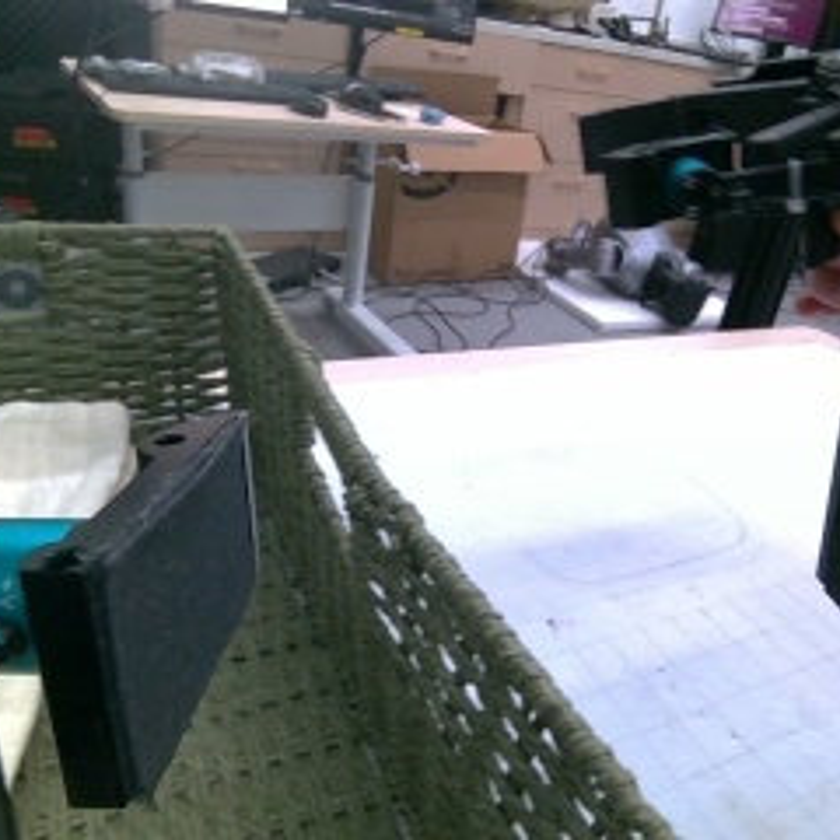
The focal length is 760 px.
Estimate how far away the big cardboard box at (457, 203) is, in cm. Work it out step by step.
Physical size ~ 75.0 cm
Edge pixels: (456, 73), (459, 276)
Apparent size = sqrt((459 - 456)**2 + (276 - 73)**2) = 203 px
Depth = focal length * physical size / apparent size = 760 * 75.0 / 203 = 280.8 cm
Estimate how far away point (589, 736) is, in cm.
15.0
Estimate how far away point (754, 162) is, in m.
0.22
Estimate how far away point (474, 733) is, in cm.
18.8
